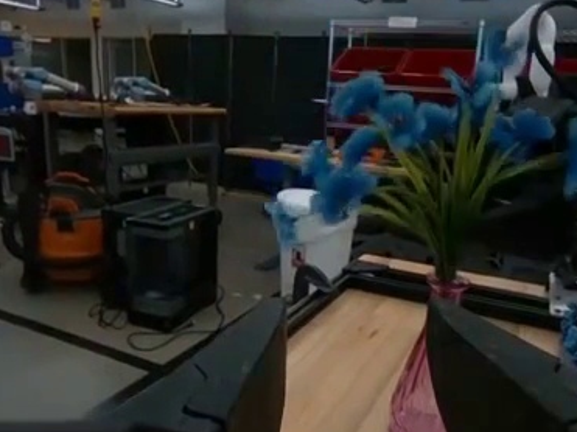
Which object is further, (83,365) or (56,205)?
(56,205)

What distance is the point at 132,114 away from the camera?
11.946ft

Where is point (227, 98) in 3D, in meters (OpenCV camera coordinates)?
(-0.560, -1.093, 4.802)

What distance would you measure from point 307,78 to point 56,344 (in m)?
3.10

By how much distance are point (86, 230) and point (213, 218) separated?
68.2cm

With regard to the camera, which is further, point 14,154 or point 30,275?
point 14,154

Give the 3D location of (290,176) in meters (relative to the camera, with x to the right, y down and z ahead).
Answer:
(0.016, -0.288, 3.726)

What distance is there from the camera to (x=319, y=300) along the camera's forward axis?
2.233 feet

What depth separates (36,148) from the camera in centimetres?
360.0

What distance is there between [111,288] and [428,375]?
2517 millimetres

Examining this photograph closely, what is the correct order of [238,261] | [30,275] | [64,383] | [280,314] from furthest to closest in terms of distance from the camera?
[238,261], [30,275], [64,383], [280,314]

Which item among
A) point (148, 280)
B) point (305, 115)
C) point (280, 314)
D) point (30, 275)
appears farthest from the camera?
point (305, 115)

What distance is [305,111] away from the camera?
14.572 feet

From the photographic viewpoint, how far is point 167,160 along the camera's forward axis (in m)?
3.98

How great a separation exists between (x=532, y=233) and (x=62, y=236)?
2.75 m

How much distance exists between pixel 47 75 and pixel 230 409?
4207mm

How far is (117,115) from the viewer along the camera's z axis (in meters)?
3.56

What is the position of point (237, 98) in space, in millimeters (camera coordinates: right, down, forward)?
(-467, -1079, 4735)

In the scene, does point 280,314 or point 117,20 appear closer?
point 280,314

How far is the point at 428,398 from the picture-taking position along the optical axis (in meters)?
0.38

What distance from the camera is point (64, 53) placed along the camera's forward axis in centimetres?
490.9

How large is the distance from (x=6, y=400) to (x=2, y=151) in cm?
237.5

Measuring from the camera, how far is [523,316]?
2.154ft
